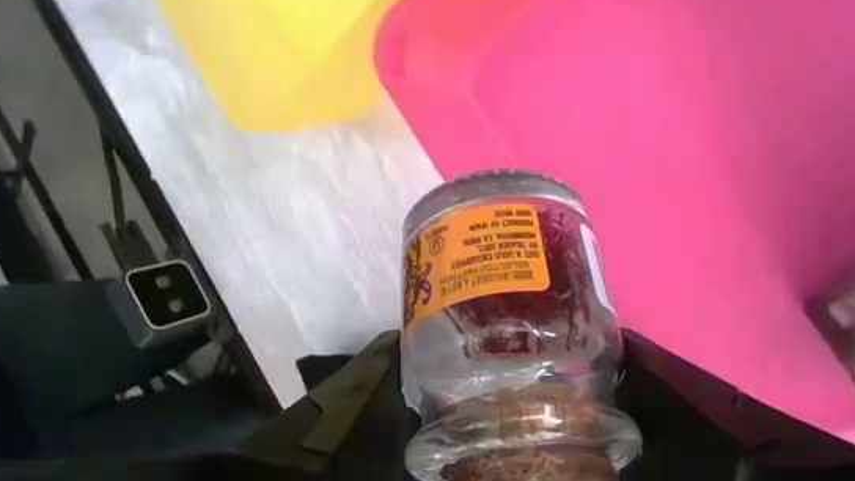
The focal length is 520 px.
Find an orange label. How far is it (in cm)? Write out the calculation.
Position in the image: (477, 252)
Edges: (405, 275), (542, 239)
Size in pixels = √((542 − 405)² + (275 − 239)²) = 142 px
Physical size ≈ 2.6 cm
Distance from the camera = focal length × physical size ÷ size in pixels = 520 × 2.6 ÷ 142 = 9.5 cm
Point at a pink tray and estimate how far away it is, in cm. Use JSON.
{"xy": [734, 104], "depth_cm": 21.0}
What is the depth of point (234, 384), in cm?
36.9
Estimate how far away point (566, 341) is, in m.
0.081
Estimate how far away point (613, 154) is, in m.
0.233
